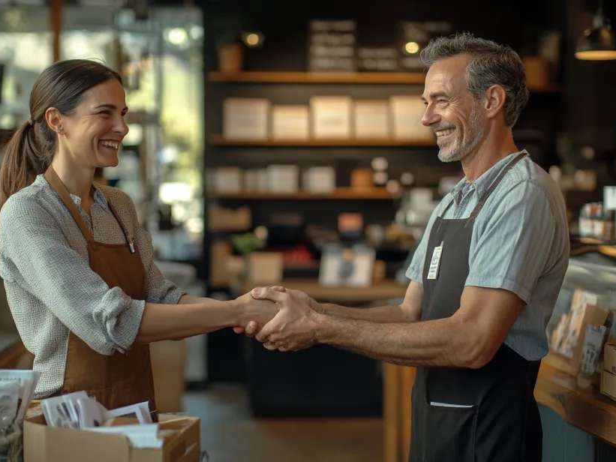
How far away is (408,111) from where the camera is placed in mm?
7706

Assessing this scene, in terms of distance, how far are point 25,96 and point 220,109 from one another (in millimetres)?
1836

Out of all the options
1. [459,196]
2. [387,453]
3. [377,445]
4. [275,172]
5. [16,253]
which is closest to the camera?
[16,253]

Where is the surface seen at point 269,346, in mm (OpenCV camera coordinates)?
(-118, 353, 2659)

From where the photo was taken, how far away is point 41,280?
6.66ft

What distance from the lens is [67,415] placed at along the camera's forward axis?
177 centimetres

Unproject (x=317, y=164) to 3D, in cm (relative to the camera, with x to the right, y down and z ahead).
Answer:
(9, -61, 792)

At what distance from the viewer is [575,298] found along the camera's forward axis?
9.52 ft

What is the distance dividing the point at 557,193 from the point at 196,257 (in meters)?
5.99

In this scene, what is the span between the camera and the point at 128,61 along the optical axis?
6.64 metres

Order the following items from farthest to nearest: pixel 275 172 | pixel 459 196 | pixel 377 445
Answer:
pixel 275 172 → pixel 377 445 → pixel 459 196

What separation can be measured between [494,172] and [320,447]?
3.79 m

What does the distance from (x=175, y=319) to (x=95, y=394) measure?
0.89 feet

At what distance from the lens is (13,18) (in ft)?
24.5

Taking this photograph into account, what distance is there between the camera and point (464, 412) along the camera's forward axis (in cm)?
230

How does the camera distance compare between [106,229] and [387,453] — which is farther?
[387,453]

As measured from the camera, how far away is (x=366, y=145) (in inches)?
311

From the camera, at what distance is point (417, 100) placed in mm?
7706

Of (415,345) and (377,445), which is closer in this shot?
(415,345)

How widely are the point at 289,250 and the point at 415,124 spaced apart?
1.62 metres

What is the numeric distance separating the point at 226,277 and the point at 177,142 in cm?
141

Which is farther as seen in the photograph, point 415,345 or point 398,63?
point 398,63

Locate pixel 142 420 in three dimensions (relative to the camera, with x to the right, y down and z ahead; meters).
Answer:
(-0.36, 0.41, 1.88)
